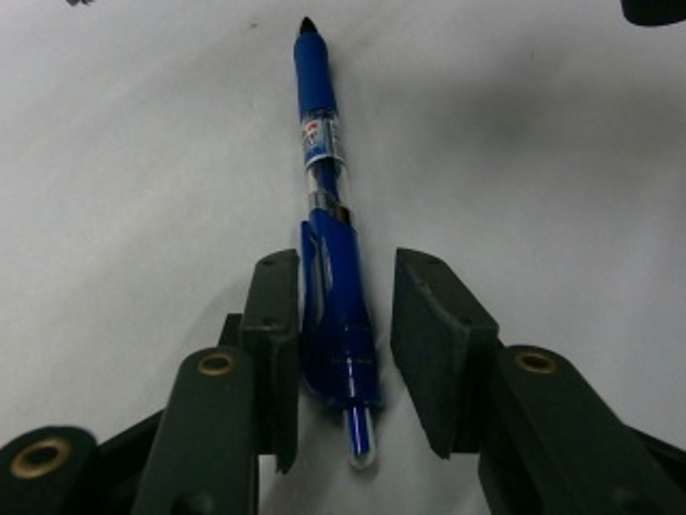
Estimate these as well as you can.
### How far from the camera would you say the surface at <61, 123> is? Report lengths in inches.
Roughly 5.8in.

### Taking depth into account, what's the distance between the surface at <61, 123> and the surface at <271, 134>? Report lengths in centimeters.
Approximately 7.1cm.

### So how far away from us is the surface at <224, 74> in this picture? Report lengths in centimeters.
Approximately 16.8cm.

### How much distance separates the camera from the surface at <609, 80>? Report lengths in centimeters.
17.9cm from the camera.

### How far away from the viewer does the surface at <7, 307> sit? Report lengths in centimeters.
Estimated at 11.2cm.

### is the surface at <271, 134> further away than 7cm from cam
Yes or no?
yes

